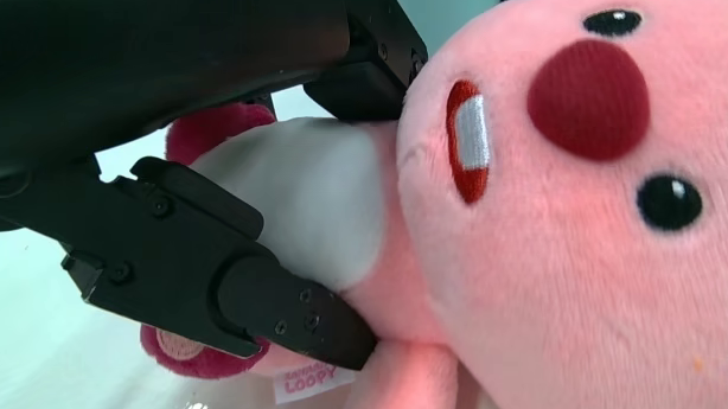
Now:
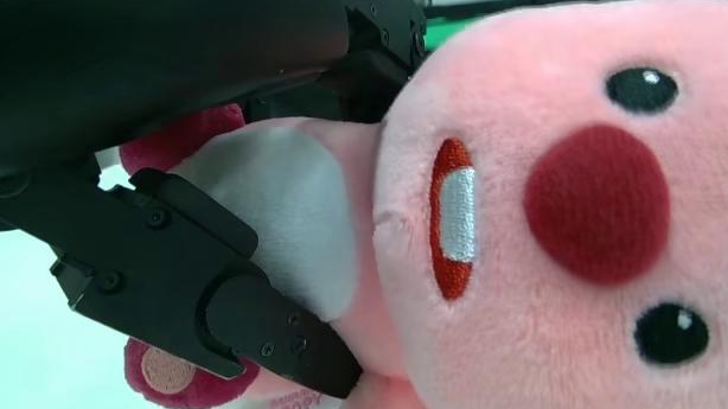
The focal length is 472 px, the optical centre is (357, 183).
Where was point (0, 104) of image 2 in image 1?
on the gripper
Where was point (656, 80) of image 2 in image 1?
moved
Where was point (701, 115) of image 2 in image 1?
moved
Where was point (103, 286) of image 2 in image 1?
on the gripper
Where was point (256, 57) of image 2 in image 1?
on the gripper
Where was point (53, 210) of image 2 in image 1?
on the gripper
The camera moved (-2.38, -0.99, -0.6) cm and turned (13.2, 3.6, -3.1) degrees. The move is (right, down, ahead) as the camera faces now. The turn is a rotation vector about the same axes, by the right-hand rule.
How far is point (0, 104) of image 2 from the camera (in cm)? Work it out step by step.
Same point in image 1: it moves with the camera, so can't triangulate
Estimated depth ≈ 5.5 cm
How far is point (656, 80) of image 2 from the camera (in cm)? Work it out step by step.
Same point in image 1: it moved, so can't triangulate
Estimated depth ≈ 6.8 cm
